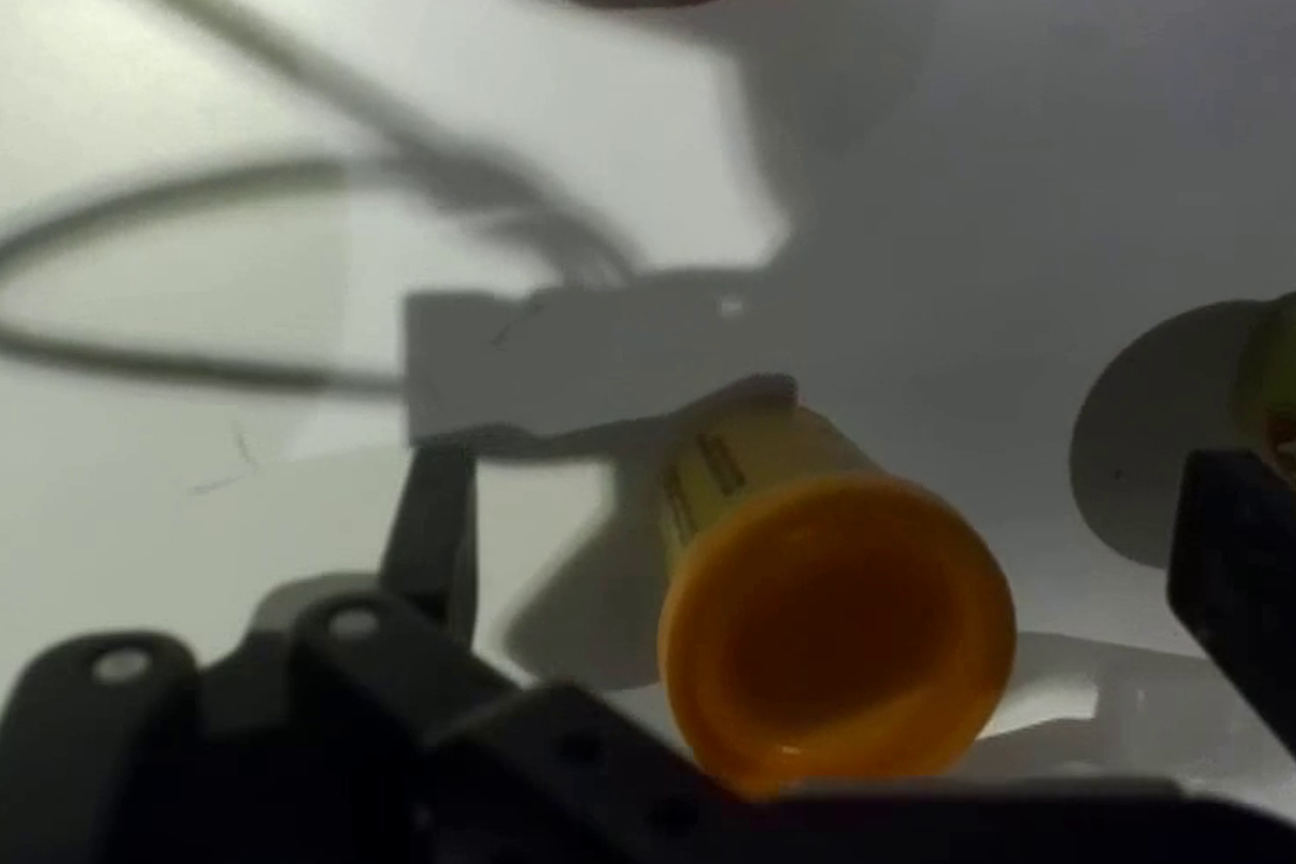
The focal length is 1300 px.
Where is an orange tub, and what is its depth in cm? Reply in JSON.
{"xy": [840, 637], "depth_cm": 18.8}
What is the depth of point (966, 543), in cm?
18.3
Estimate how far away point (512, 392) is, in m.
0.23
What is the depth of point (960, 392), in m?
0.24
